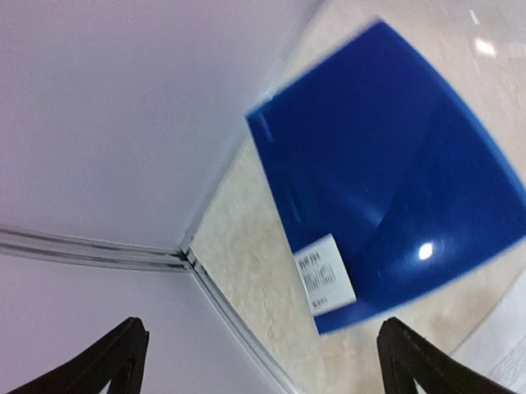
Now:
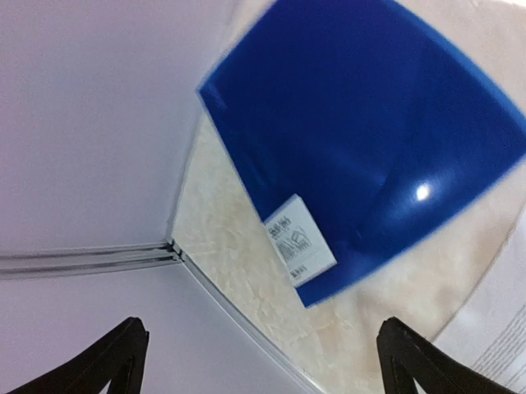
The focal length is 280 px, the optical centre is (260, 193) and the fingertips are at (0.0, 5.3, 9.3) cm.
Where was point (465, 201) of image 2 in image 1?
[473, 264]
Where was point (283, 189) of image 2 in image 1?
[316, 227]
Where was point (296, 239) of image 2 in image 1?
[323, 273]
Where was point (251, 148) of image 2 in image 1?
[292, 183]
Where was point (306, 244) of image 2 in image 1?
[331, 279]
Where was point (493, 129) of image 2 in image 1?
[499, 199]
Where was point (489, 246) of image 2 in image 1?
[485, 304]
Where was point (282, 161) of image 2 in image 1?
[321, 202]
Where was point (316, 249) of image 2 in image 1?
[340, 286]
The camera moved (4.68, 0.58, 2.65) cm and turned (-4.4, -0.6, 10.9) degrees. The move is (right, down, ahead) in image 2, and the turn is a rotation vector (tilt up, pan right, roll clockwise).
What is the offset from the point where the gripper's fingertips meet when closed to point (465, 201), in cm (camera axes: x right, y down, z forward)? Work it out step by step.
Match in image 1: (473, 264)
Lens distortion: too large to triangulate
Depth ≈ 16.7 cm
Right of the camera ≈ 14.9 cm
Down from the camera ≈ 0.6 cm
From the fingertips = (right, down, depth) − fingertips = (14.9, 0.6, 16.7) − (0.0, 5.3, 9.3) = (14.9, -4.7, 7.4) cm
If I closed now, would that point be between the fingertips? no
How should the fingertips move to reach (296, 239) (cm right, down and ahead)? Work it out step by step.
Match in image 1: (323, 273)
Lens distortion: too large to triangulate
Depth ≈ 25.5 cm
Right of the camera = (x − centre x) × depth / focal length = (296 − 260) × 25.5 / 280 = 3.3 cm
Down from the camera = (y − centre y) × depth / focal length = (239 − 193) × 25.5 / 280 = 4.2 cm
From the fingertips = (right, down, depth) − fingertips = (3.3, 4.2, 25.5) − (0.0, 5.3, 9.3) = (3.3, -1.1, 16.2) cm
If I closed now, would that point be between the fingertips? no
